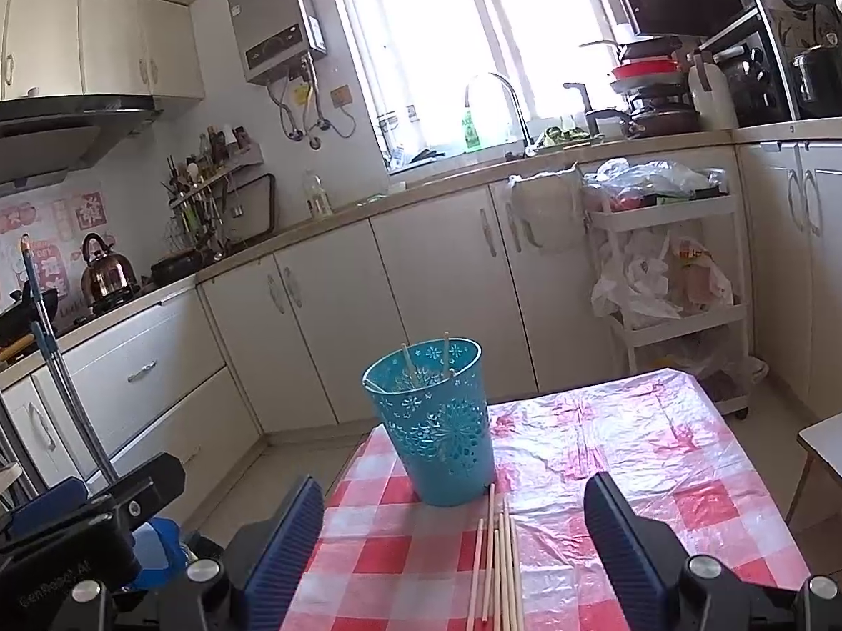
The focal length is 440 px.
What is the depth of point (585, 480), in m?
0.456
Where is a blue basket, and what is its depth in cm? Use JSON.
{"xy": [437, 426], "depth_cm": 42.9}
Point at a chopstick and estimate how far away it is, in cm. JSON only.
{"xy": [480, 519], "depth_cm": 44.8}
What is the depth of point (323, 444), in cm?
161.4
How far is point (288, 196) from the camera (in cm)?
174.1
